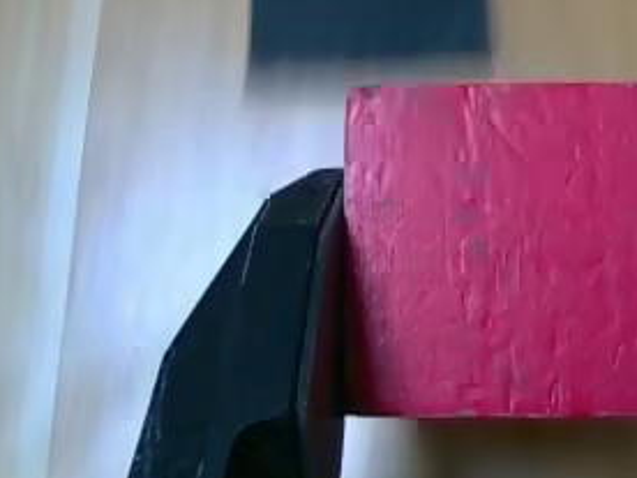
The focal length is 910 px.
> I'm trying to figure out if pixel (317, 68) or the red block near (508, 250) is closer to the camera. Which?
red block near (508, 250)
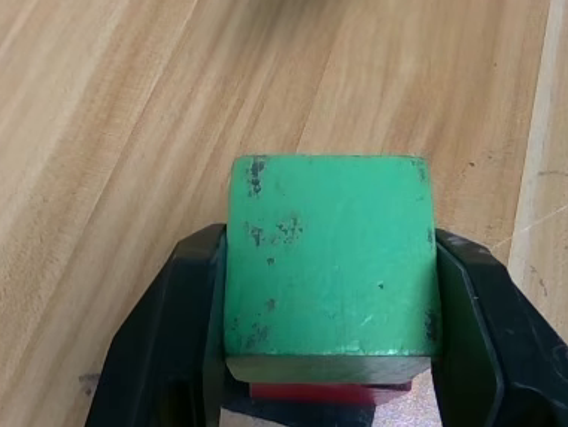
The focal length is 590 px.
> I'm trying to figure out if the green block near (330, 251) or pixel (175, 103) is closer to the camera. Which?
green block near (330, 251)
